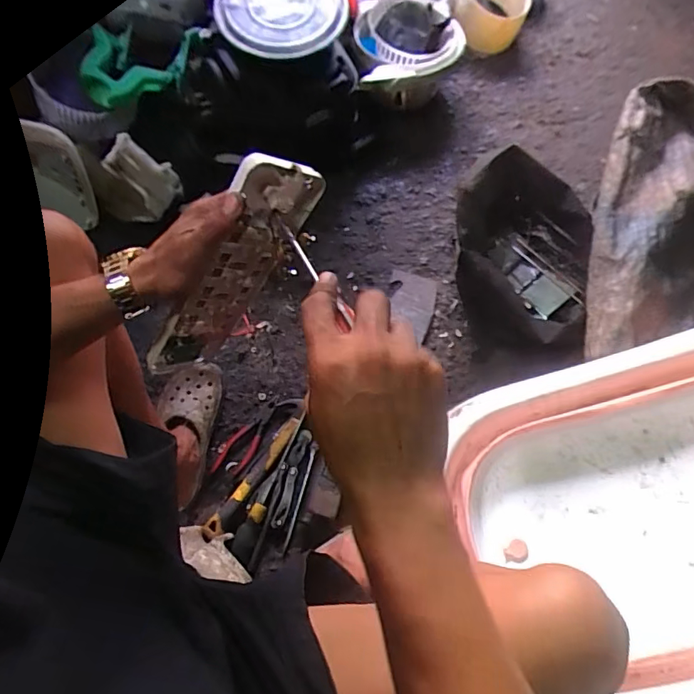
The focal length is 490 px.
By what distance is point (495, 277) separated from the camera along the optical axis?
0.86 meters

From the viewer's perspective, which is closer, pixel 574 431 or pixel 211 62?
pixel 574 431

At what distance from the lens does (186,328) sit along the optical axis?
0.49m

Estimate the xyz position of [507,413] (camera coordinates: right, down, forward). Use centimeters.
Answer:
(26.4, 11.0, 81.3)

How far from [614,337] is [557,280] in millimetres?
155

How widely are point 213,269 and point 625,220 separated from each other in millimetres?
739

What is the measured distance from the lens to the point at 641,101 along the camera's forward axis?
0.90 m

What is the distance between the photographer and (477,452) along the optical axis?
32.11 inches

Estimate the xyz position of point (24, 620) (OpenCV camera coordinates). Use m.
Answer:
(-0.210, 0.179, 0.322)

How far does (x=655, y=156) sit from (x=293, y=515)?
90.4cm

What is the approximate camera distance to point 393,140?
1150 mm

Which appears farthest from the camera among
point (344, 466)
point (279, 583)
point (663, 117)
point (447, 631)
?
point (663, 117)

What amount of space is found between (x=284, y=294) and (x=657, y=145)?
2.471 feet

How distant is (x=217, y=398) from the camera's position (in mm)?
871

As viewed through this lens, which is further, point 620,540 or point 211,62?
point 211,62

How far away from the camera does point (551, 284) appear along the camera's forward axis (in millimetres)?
907

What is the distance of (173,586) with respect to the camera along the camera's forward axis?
1.523ft

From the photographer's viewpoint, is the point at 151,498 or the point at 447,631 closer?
the point at 447,631

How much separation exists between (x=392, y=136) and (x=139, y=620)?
1.07m

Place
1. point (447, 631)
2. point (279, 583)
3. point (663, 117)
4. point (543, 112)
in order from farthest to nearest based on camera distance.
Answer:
point (543, 112)
point (663, 117)
point (279, 583)
point (447, 631)

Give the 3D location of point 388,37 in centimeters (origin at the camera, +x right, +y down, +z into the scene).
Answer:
(8.6, -64.7, 103.2)

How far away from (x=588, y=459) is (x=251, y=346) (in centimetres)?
61.9

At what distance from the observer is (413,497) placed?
0.28 m
